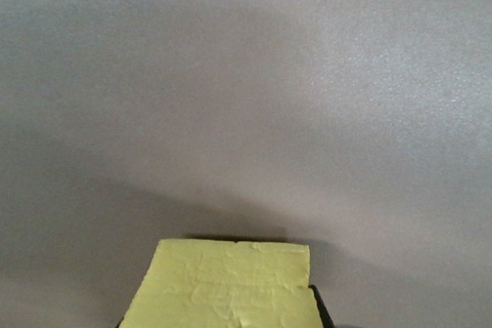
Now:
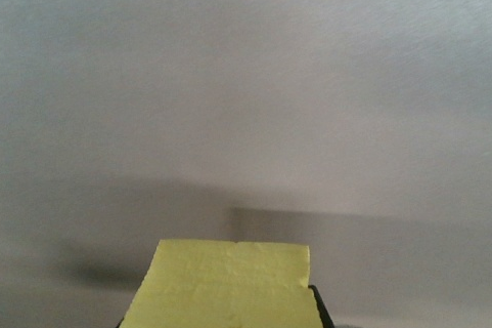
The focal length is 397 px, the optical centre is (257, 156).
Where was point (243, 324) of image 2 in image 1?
moved
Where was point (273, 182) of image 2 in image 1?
[78, 309]
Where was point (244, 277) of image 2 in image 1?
moved
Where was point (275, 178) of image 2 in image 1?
[80, 306]
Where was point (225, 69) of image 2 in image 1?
[38, 186]
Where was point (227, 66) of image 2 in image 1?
[41, 184]
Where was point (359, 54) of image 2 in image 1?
[180, 202]
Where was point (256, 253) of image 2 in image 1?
moved
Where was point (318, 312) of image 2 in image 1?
on the gripper
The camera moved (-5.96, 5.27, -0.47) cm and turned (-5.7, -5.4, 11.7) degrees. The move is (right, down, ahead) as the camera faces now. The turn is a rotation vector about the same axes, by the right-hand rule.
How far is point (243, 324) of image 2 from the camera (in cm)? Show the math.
Match in image 1: it moved, so can't triangulate
Depth by eye ≈ 11.8 cm
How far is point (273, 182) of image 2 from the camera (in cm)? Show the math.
Match in image 1: (78, 309)
Lens distortion: small
Without the rotation = (78, 309) rotated by (5.7, 5.4, -11.7) degrees = (155, 288)
Shift in x = 155 − 273 = -118 px
Pixels from centre = 155 − 257 = -102 px
Depth = (focal length × move right − pixels from centre × move ahead) / shift = (397 × (-5.96) − (-102) × (-0.47)) / (-118) = (-2366.12 − 47.94) / (-118) = -2414.06 / (-118) = 20.5 cm
